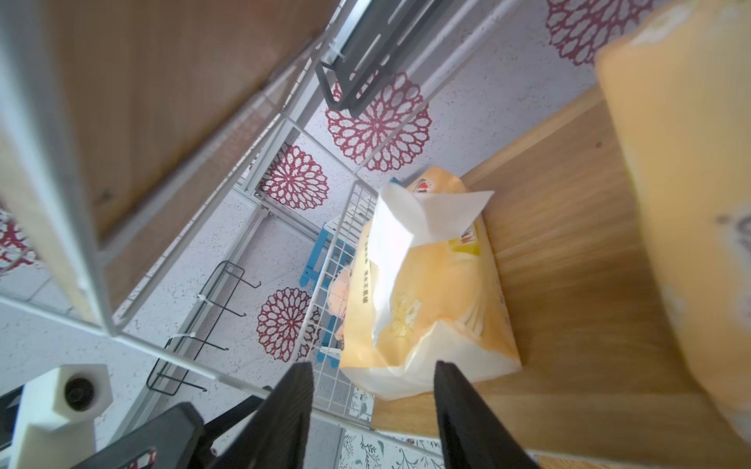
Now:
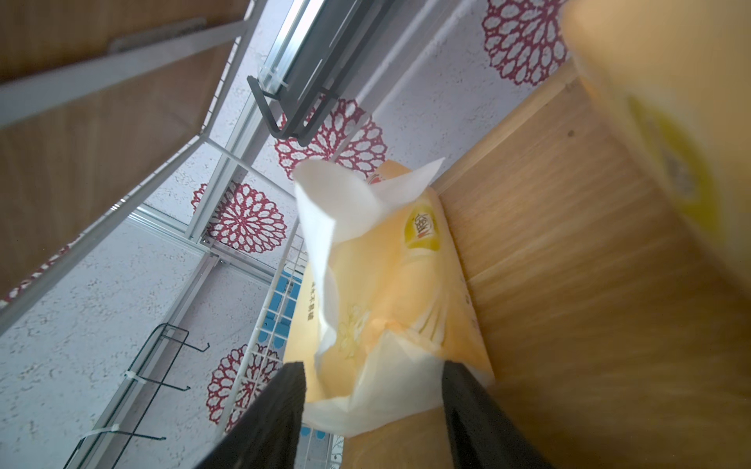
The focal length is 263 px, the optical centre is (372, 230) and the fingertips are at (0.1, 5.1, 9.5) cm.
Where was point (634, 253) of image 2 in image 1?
[620, 251]
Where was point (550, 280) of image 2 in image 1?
[555, 263]
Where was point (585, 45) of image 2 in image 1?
[608, 95]
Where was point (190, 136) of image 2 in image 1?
[275, 114]
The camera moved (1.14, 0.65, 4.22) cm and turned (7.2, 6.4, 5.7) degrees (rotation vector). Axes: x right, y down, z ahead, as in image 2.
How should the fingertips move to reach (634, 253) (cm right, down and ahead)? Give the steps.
Match in image 1: (620, 251)
Lens distortion: small
With the camera's turn undone = (620, 251) rotated by (-7.2, -6.4, -5.7) degrees = (574, 260)
Shift in x = 574 - 634 = -60 px
Pixels from centre = 574 - 372 = 202 px
Depth = (focal length * move right - pixels from centre * move ahead) / shift = (263 * 1.14 - 202 * 4.22) / (-60) = (299.82 - 852.44) / (-60) = -552.62 / (-60) = 9.2 cm
Right of the camera = (x - centre x) * depth / focal length = (634 - 372) * 9.2 / 263 = 9.2 cm
Down from the camera = (y - centre y) * depth / focal length = (253 - 230) * 9.2 / 263 = 0.8 cm
From the fingertips = (right, down, depth) - fingertips = (9.2, 0.8, 9.2) - (0.1, 5.1, 9.5) = (9.1, -4.3, -0.3) cm
Between the fingers? no
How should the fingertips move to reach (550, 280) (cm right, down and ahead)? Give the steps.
Match in image 1: (555, 263)
Lens distortion: small
With the camera's turn undone = (555, 263) rotated by (-7.2, -6.4, -5.7) degrees = (521, 278)
Shift in x = 521 - 550 = -29 px
Pixels from centre = 521 - 372 = 149 px
Depth = (focal length * move right - pixels from centre * move ahead) / shift = (263 * 1.14 - 149 * 4.22) / (-29) = (299.82 - 628.78) / (-29) = -328.96 / (-29) = 11.3 cm
Right of the camera: about 7.7 cm
Down from the camera: about 2.0 cm
From the fingertips = (right, down, depth) - fingertips = (7.7, 2.0, 11.3) - (0.1, 5.1, 9.5) = (7.6, -3.1, 1.8) cm
Between the fingers? no
